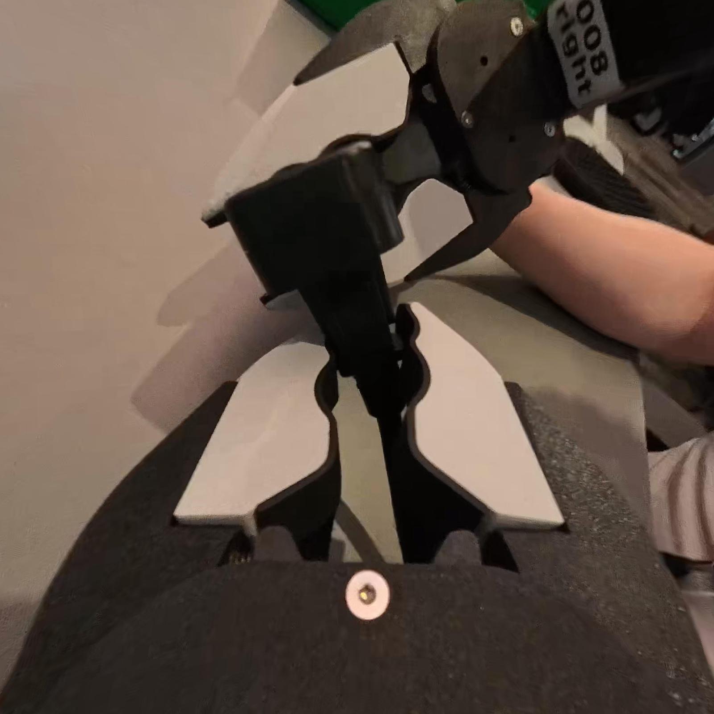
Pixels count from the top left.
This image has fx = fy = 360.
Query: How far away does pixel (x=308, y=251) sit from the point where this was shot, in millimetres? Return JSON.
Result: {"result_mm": 88}
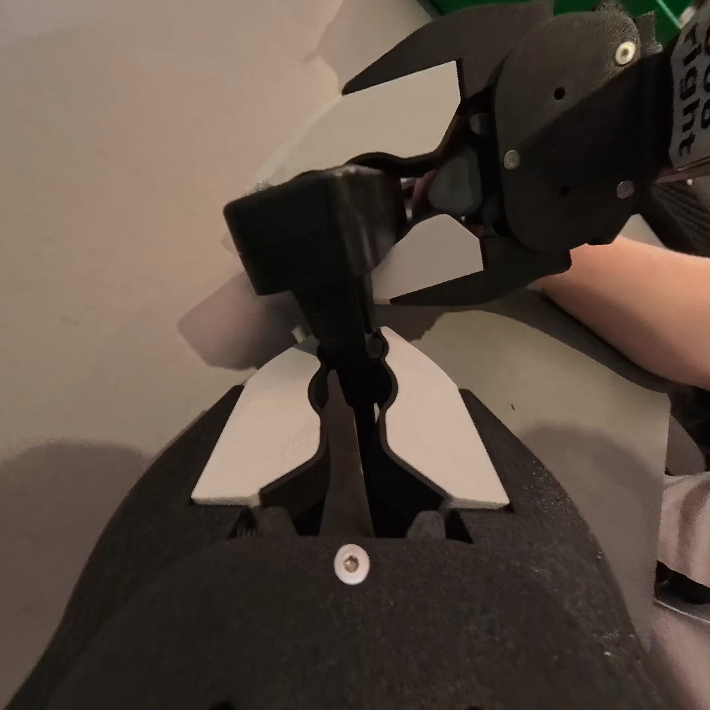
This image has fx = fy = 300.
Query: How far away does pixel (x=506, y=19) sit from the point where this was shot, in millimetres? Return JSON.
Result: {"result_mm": 99}
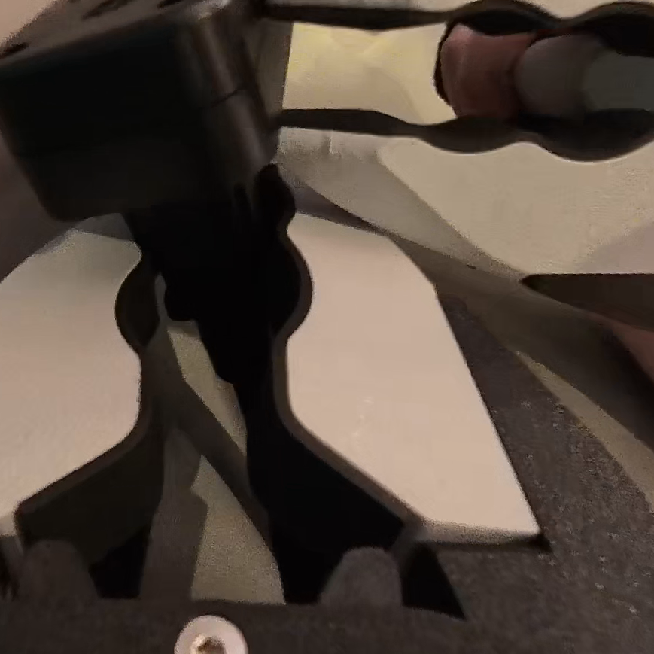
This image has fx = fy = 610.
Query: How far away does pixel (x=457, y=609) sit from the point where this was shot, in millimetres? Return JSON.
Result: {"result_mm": 65}
